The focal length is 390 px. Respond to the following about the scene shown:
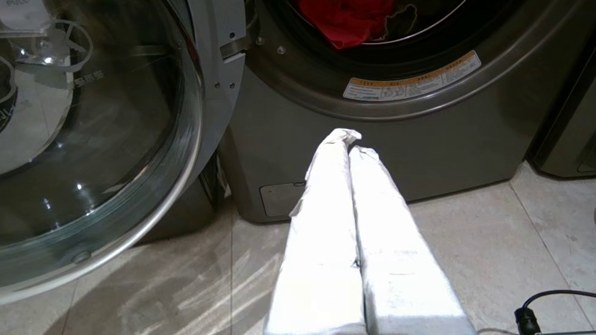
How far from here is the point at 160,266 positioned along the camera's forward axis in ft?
2.77

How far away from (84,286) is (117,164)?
1.617 feet

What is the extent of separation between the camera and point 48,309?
2.652 feet

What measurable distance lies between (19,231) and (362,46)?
0.55 meters

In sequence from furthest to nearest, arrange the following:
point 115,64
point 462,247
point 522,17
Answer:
point 462,247, point 522,17, point 115,64

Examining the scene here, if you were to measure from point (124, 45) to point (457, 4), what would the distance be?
0.55m

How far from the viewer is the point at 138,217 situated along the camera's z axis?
42.0cm

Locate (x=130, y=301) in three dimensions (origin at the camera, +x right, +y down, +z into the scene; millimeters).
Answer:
(-333, 268, 800)

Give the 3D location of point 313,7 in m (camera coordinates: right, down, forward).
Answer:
(0.027, -0.280, 0.696)

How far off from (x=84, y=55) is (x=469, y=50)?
1.819ft

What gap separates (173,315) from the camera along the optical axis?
2.537 feet

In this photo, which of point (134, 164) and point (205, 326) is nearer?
point (134, 164)

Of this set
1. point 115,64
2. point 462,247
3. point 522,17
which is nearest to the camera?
point 115,64

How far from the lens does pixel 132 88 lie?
1.449ft

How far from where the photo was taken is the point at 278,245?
846 mm

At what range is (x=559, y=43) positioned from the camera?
2.028 ft

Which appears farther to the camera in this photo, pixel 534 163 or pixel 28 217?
pixel 534 163

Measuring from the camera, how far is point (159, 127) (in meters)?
0.48

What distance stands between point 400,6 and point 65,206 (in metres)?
0.63

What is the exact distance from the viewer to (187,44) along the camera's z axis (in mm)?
425

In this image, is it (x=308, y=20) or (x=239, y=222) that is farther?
(x=239, y=222)

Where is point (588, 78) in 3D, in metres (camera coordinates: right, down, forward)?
(0.529, -0.163, 0.704)

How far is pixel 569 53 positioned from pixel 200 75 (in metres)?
0.59
